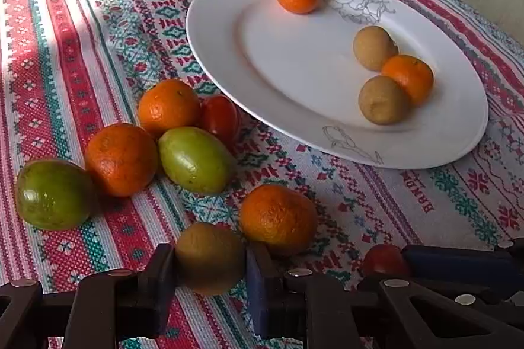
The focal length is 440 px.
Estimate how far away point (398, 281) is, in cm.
9.5
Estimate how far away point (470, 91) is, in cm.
26.3
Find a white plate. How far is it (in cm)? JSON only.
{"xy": [272, 69], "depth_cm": 25.8}
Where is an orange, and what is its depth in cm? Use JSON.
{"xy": [277, 218], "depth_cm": 16.6}
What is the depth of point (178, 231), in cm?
18.3
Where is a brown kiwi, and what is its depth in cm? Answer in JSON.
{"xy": [210, 257], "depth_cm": 14.2}
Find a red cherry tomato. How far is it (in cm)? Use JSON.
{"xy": [384, 260], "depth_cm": 16.7}
